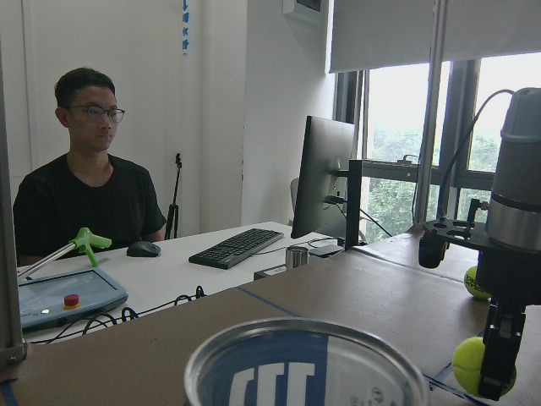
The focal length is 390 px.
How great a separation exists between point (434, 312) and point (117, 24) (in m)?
2.452

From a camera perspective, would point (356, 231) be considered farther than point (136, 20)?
No

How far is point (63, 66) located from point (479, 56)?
2.307 meters

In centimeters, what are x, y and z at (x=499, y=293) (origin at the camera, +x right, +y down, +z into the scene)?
(22.5, 8.7, 38.8)

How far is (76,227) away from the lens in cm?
124.0

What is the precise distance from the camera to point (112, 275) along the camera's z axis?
42.49 inches

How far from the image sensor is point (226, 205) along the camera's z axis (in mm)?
2528

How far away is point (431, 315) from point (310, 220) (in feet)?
1.518

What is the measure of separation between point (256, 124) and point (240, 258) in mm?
1373

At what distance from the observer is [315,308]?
2.292ft

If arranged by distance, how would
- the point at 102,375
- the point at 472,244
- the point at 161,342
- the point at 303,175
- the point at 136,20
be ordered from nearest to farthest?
1. the point at 472,244
2. the point at 102,375
3. the point at 161,342
4. the point at 303,175
5. the point at 136,20

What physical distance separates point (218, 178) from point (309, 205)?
61.41 inches

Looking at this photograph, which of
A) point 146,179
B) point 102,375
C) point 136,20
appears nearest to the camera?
point 102,375

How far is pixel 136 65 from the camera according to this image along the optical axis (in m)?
2.502

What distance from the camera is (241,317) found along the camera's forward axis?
0.653 metres

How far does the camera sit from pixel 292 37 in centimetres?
255.2

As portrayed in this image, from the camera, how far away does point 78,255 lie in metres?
1.211

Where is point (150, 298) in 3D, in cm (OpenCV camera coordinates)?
(-28.9, 22.3, 94.6)

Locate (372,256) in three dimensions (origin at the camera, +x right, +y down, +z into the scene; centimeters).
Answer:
(26.3, 13.4, 102.2)

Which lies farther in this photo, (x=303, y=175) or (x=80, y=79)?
(x=80, y=79)

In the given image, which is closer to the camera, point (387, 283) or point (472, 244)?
point (472, 244)

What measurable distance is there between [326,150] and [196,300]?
594 millimetres

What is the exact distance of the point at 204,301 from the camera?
27.84 inches
